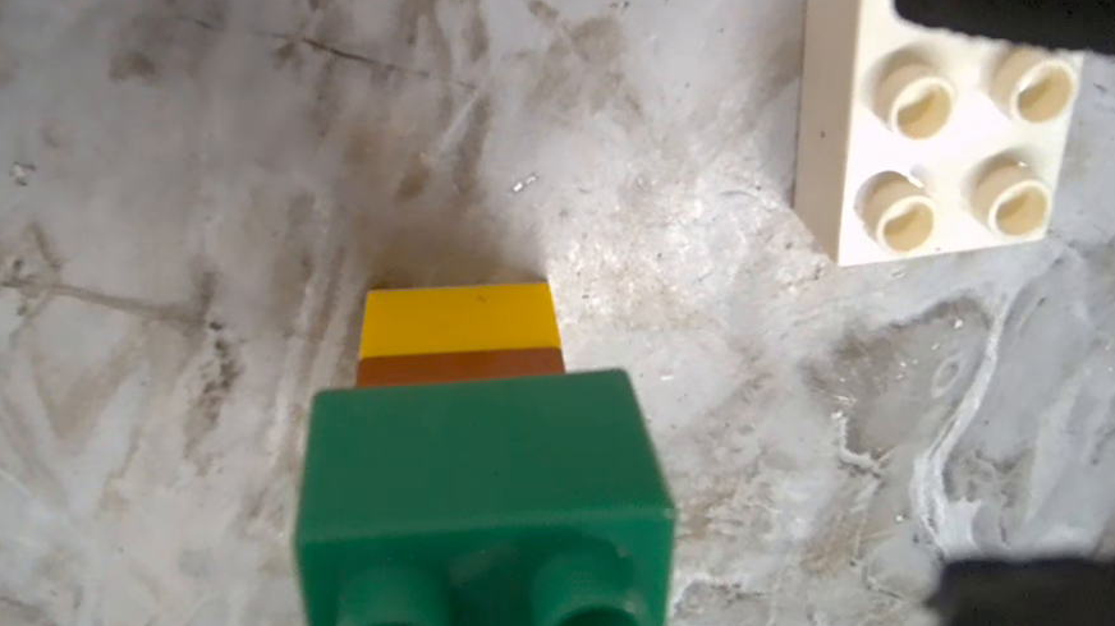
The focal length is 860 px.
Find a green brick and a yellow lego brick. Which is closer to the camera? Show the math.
Green brick: pixel (489, 505), depth ≈ 7.1 cm
Yellow lego brick: pixel (463, 320), depth ≈ 13.8 cm
Compare the depths: 7.1 < 13.8
Closer: green brick
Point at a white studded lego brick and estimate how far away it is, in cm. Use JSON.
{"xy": [958, 185], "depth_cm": 12.4}
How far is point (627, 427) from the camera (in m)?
0.08
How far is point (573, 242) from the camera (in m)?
0.15
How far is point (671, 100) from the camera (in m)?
0.14
